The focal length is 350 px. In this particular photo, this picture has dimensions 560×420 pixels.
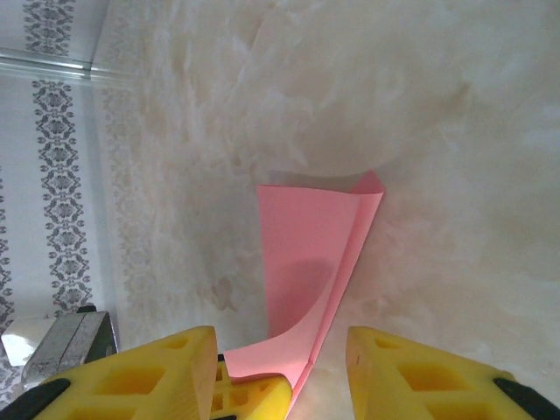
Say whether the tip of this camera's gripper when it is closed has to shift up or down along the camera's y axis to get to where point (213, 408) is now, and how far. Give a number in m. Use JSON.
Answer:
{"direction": "down", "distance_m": 0.067}

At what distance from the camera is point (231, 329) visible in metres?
0.27

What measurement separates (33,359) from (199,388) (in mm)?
112

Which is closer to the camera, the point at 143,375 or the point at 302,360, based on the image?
the point at 143,375

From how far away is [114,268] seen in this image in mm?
684

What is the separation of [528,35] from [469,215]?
56mm

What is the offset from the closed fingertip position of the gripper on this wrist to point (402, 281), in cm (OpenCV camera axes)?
(5.0, -0.8, 4.7)

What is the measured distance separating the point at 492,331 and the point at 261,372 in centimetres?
12.0

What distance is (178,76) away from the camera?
318 millimetres

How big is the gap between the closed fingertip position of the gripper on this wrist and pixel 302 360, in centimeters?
10.5

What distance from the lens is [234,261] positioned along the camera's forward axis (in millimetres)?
258

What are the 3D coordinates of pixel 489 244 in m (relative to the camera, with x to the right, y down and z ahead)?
(0.069, 0.010, 0.112)

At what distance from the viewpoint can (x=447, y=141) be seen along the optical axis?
120 millimetres

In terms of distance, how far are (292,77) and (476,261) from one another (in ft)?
0.42

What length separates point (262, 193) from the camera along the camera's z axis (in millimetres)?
216

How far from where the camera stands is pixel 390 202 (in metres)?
0.14

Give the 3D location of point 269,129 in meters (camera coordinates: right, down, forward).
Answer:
(-0.006, -0.051, 0.207)

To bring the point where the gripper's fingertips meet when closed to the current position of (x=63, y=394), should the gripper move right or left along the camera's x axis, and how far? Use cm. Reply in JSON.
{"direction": "left", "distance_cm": 3.8}

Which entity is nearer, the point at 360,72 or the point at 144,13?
the point at 360,72

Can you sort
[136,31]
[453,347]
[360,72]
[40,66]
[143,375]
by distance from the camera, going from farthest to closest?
[40,66] → [136,31] → [360,72] → [453,347] → [143,375]

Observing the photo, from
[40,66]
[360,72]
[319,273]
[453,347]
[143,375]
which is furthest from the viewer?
[40,66]

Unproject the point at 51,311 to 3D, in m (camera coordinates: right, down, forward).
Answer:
(-0.460, 0.196, 0.685)

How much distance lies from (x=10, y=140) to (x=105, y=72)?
27.0cm

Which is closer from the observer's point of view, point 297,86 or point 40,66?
point 297,86

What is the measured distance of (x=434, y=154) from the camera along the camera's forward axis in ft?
0.41

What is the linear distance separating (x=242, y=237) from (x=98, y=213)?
633 millimetres

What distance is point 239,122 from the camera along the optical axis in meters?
0.24
